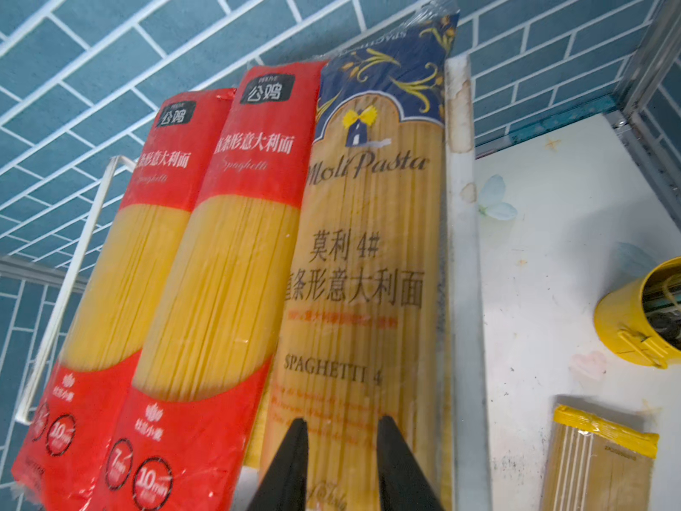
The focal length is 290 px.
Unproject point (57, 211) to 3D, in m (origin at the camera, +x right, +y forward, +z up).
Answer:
(-0.517, 0.524, 0.075)

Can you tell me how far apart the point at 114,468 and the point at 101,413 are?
4.2 cm

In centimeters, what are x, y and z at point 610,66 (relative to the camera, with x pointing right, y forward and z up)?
(39.6, 43.7, 25.9)

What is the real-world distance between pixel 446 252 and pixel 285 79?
158 mm

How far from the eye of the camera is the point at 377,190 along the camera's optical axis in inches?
5.43

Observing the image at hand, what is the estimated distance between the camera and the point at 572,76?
0.443 m

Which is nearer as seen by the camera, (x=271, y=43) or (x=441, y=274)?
(x=441, y=274)

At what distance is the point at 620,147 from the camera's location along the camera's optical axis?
1.471 ft

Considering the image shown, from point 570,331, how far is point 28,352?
102.7 cm

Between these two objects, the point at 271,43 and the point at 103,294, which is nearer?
the point at 103,294

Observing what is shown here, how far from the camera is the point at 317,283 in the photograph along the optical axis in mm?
132

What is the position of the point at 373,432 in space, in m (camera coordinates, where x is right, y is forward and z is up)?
(0.012, 0.105, -0.062)

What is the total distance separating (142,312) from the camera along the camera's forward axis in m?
0.187

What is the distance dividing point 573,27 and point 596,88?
14.3cm

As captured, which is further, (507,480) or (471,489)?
(507,480)

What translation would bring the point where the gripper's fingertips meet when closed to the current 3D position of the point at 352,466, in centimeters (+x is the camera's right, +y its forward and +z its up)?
(0.6, 1.0, -1.8)

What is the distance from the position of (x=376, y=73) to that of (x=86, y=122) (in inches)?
16.99

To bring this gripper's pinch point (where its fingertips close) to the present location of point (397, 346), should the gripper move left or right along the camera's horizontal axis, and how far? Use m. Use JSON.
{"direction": "right", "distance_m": 0.024}

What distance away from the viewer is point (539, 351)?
39.7 cm

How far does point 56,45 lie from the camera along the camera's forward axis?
312mm

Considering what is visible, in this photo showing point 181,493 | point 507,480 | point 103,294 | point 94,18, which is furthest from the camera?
point 507,480

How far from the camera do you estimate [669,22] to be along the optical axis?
15.08 inches

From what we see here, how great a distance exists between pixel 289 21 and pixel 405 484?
397 millimetres

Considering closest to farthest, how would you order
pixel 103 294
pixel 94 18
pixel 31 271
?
pixel 103 294 < pixel 94 18 < pixel 31 271

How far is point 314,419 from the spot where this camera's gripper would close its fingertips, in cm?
2.3

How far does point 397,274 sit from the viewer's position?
0.398 feet

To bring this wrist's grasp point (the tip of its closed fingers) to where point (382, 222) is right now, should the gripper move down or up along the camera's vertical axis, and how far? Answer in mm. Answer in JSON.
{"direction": "up", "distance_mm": 68}
